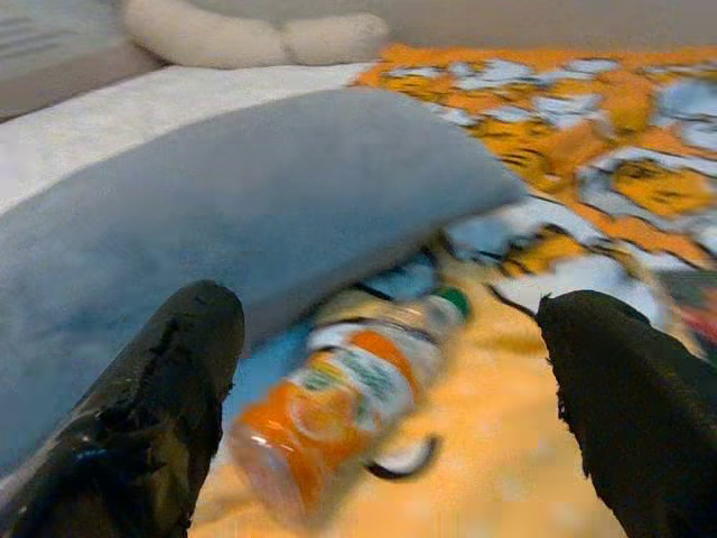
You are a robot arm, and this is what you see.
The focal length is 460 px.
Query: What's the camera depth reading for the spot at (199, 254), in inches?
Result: Estimated at 10.9 in.
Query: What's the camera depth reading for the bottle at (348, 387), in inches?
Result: Estimated at 9.3 in.
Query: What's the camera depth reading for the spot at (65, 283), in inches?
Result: Estimated at 10.1 in.
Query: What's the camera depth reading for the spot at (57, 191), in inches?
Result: Estimated at 12.2 in.
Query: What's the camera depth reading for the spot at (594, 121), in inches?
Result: Estimated at 24.8 in.
